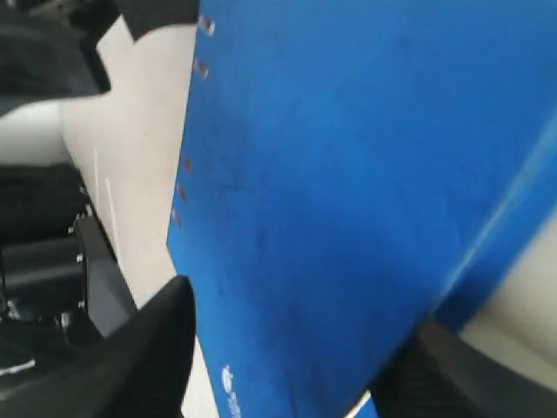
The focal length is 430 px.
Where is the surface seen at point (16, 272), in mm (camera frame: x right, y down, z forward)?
(-311, 97, 518)

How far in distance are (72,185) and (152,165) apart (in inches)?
14.64

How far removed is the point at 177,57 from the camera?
272mm

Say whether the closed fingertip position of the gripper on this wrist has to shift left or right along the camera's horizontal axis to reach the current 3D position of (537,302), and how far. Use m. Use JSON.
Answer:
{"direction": "right", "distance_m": 0.058}

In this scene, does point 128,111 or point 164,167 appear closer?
point 164,167

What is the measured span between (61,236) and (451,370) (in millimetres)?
599

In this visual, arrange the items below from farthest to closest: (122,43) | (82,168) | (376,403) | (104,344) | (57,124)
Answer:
(57,124)
(82,168)
(122,43)
(376,403)
(104,344)

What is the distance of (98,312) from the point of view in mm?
528

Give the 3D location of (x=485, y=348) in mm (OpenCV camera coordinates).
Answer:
(51, 39, 107)

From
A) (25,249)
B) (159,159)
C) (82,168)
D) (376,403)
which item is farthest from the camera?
(82,168)

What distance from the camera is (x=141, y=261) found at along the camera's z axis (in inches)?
15.88

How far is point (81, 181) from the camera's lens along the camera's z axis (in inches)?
26.25

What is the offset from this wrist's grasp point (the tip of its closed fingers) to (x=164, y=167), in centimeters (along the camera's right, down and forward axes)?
(-8.1, -4.9, 19.4)

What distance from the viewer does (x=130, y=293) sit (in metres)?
0.47

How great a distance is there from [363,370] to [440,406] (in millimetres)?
35

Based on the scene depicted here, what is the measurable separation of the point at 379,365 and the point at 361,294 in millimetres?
16

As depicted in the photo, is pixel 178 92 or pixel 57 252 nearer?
pixel 178 92

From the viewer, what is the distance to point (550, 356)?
0.09 meters

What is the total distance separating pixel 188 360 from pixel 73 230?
529 mm

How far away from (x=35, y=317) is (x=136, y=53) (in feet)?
1.30

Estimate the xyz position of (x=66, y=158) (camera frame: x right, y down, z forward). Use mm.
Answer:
(-409, -62, 841)

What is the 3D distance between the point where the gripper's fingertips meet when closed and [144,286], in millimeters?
311

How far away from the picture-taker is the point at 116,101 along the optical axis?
431mm

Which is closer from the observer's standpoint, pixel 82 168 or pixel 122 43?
pixel 122 43

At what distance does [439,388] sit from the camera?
6.9cm

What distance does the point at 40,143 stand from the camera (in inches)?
32.79

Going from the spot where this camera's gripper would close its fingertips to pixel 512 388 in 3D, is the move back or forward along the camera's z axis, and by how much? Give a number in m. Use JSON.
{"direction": "back", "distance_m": 0.052}
